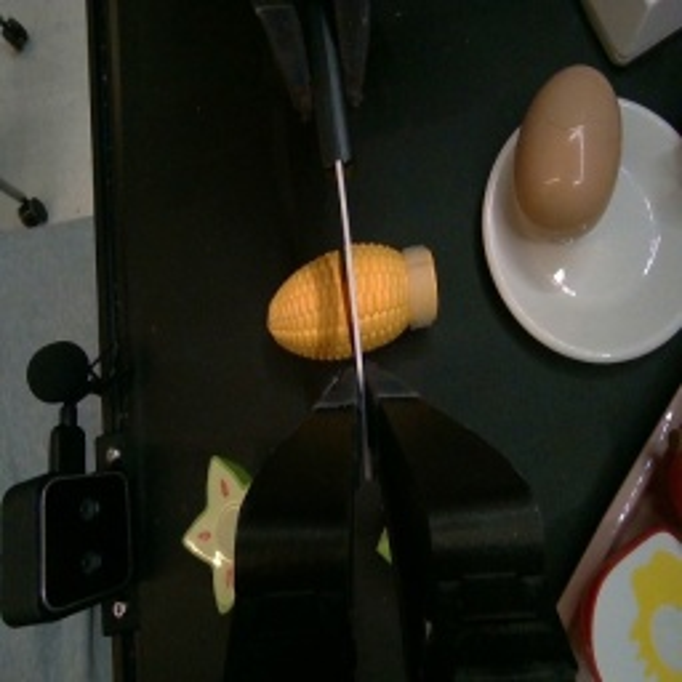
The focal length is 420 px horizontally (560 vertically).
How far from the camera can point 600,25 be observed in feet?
0.751

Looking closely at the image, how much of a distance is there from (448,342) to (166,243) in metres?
0.160

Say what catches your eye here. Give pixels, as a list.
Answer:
- thin knife (347, 254)

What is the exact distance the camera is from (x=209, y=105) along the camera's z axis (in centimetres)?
25.0

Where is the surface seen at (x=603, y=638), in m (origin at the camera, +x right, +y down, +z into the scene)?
(0.095, 0.081, 0.150)

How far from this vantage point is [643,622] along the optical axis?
5.90 inches

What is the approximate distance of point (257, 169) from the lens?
0.235 metres

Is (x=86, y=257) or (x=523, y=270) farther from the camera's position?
(x=86, y=257)

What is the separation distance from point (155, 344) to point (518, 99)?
8.70 inches

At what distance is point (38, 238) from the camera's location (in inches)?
16.73

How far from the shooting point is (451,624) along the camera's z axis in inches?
2.65

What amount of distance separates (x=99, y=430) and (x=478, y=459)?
212mm

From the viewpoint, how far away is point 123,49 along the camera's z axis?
271 millimetres

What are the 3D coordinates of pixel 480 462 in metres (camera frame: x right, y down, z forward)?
(0.028, 0.018, 0.082)

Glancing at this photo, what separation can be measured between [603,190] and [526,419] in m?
0.082

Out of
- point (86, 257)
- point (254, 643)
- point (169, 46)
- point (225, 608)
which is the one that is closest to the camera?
point (254, 643)

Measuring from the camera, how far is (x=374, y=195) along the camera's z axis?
22.6cm

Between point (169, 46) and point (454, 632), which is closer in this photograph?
point (454, 632)
